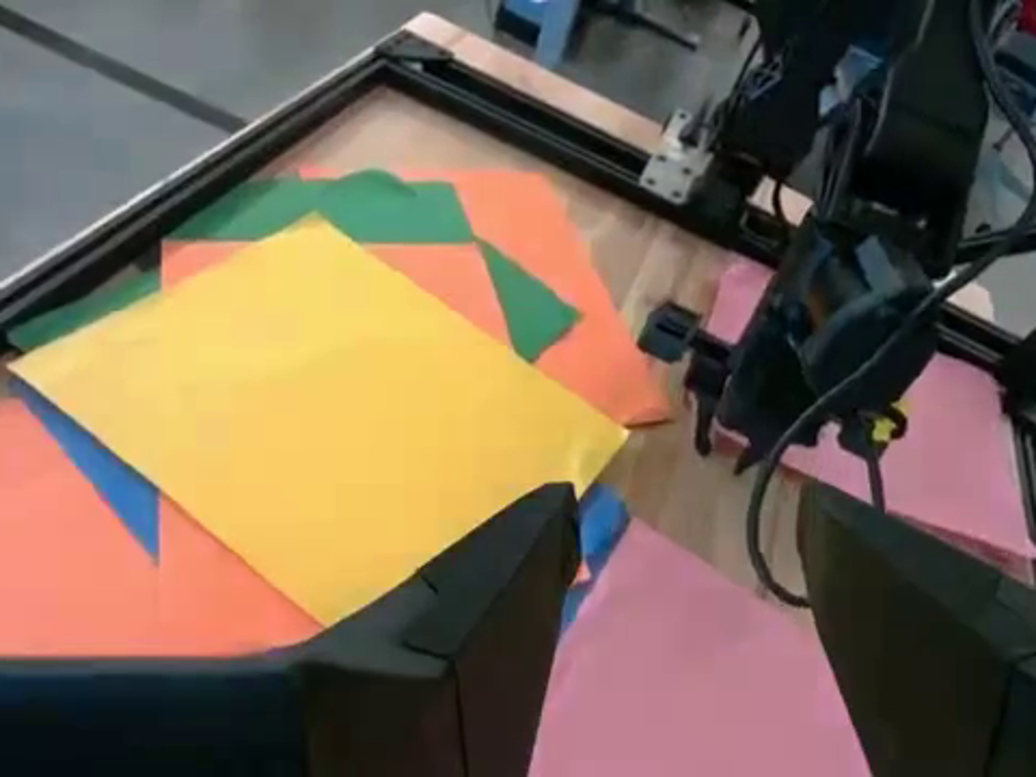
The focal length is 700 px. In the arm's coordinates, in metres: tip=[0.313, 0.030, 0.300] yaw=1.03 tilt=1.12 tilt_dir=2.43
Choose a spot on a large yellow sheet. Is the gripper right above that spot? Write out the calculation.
Large yellow sheet: pixel (320, 400)
Where the gripper would land: below the image
Offset right in the image: about -0.118 m
Offset up in the image: about 0.252 m
Image right, in the arm's axes = (cos(yaw), sin(yaw)) = (cos(1.03), sin(1.03)) = (0.515, 0.857)
Image up, in the arm's axes = (-sin(yaw), cos(yaw)) = (-0.857, 0.515)
Move = offset right * image right + offset up * image up = -0.118 * (0.515, 0.857) + 0.252 * (-0.857, 0.515) = (-0.277, 0.029) m
New position = tip + move = (0.313, 0.030) + (-0.277, 0.029) = (0.036, 0.059) m
Distance to move = sqrt((-0.277)^2 + 0.029^2) = 0.279 m
Lined up (within 0.02 m)? 0.279 >= 0.02, so no
